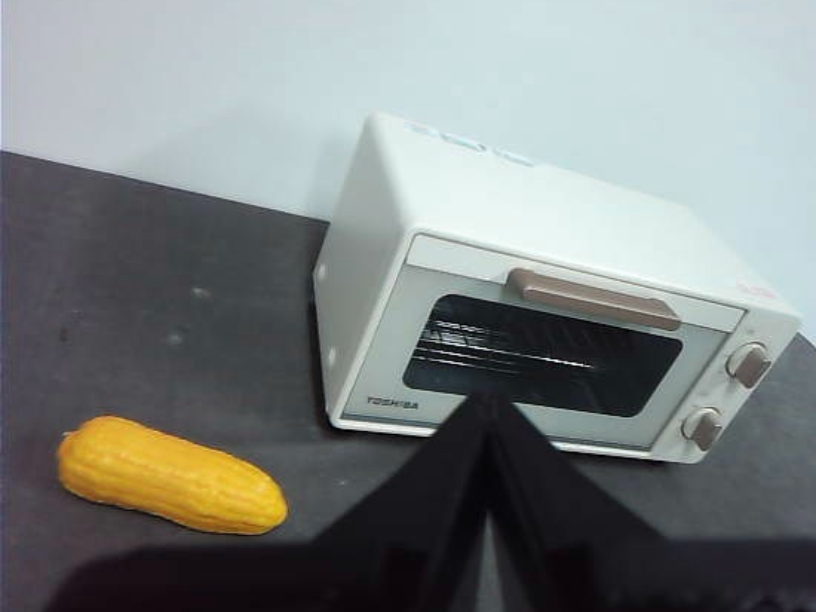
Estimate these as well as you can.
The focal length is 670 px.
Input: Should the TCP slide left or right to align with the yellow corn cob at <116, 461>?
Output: Hmm, left.
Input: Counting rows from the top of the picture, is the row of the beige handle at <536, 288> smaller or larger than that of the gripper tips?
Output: The row number is smaller for the beige handle at <536, 288>.
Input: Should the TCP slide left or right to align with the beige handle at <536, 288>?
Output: Hmm, right.
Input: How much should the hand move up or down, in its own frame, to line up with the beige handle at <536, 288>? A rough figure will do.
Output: For the arm to point straight at the beige handle at <536, 288>, its up/down shift in gripper coordinates is 4 inches down.
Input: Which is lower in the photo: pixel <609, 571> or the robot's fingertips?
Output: Pixel <609, 571> is lower in the photo.
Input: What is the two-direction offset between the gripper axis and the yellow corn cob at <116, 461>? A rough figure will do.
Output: To line the gripper up with the yellow corn cob at <116, 461> in its own frame, it should move 8 inches left and 6 inches down.
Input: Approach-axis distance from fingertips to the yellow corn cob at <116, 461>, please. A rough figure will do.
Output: The yellow corn cob at <116, 461> is 9 inches ahead.
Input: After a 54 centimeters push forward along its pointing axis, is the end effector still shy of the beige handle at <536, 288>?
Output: no
